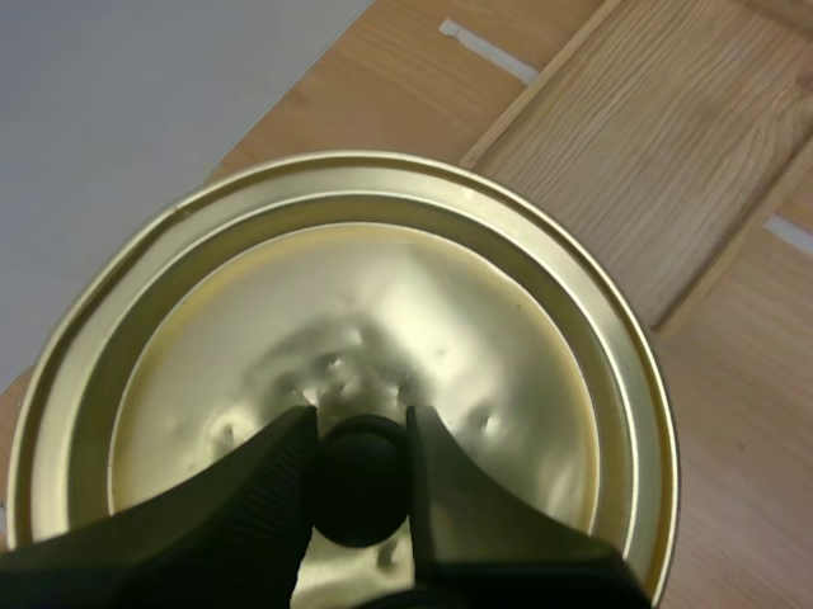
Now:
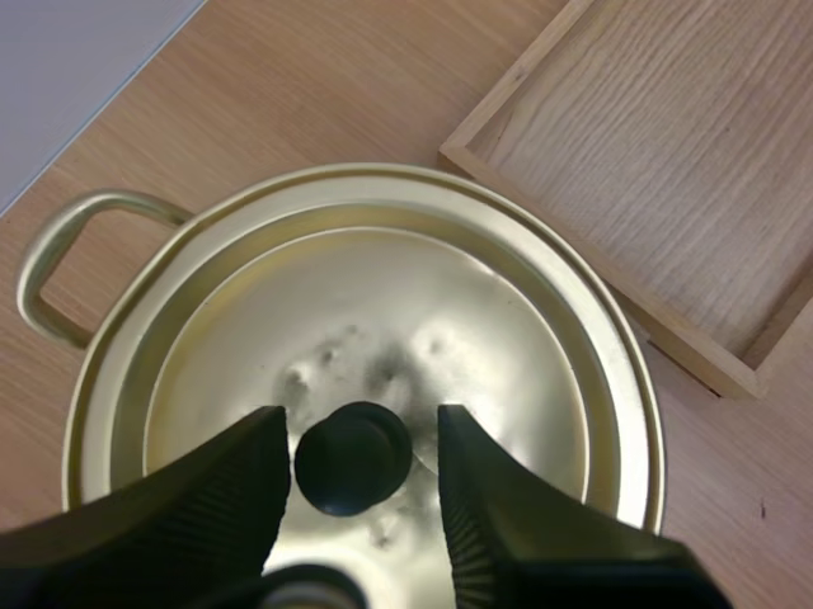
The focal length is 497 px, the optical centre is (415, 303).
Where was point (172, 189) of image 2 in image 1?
hidden
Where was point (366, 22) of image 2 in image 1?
[374, 122]
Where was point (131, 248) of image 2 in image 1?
hidden
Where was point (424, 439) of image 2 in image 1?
[389, 386]
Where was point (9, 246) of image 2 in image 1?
hidden
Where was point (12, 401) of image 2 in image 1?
hidden
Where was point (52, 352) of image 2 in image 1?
hidden
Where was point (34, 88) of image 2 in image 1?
[154, 174]
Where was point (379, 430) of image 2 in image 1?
on the gripper
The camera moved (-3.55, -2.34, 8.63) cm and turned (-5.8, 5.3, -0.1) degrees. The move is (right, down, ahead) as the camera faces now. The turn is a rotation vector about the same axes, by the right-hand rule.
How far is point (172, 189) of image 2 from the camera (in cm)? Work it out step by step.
Match in image 1: hidden, so can't triangulate
Depth by eye ≈ 23.0 cm
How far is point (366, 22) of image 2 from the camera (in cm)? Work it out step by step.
Match in image 1: (374, 122)
Lens distortion: small
With the camera's turn undone = (374, 122) rotated by (5.8, -5.3, 0.1) degrees = (325, 60)
Shift in x = 325 − 366 = -41 px
Pixels from centre = 325 − 415 = -90 px
Depth = (focal length × move right − pixels from centre × move ahead) / shift = (497 × (-3.55) − (-90) × 8.63) / (-41) = (-1764.35 − (-776.7)) / (-41) = -987.65 / (-41) = 24.1 cm
